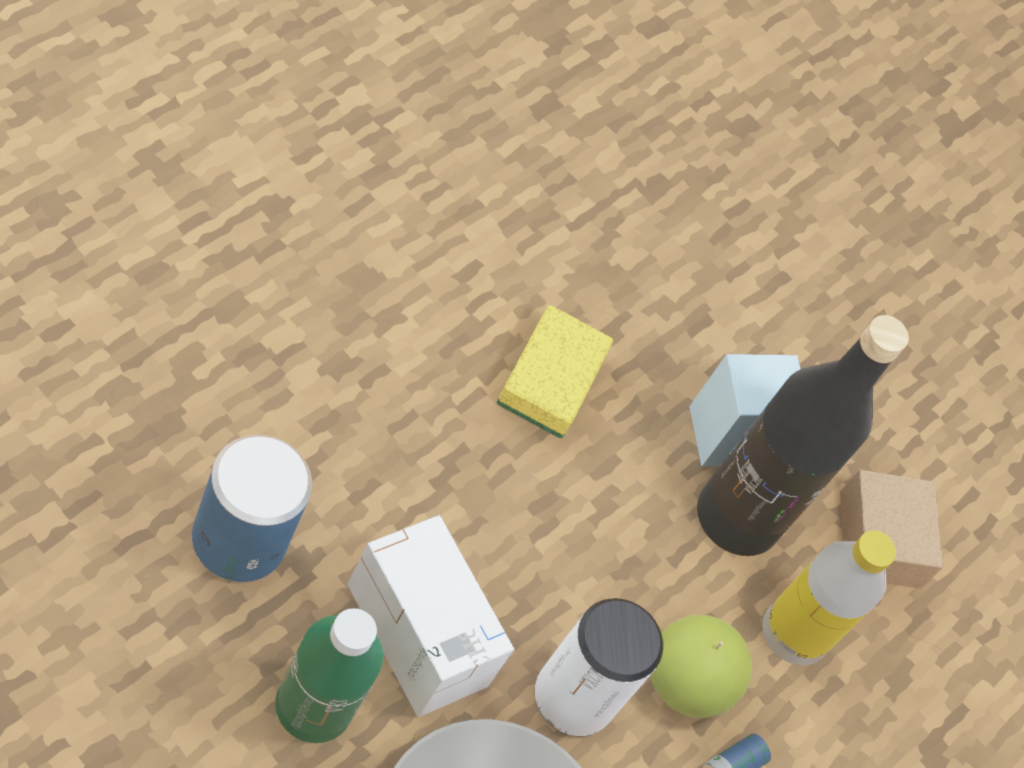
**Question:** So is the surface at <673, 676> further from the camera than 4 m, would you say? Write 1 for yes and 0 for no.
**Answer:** 0

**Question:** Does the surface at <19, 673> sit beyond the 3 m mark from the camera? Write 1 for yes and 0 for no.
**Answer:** 0

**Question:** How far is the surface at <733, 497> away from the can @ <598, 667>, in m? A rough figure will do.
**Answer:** ~0.2 m.

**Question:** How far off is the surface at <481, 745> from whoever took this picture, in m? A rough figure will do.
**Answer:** ~1.6 m.

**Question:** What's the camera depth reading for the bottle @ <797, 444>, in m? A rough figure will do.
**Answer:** ~1.6 m.

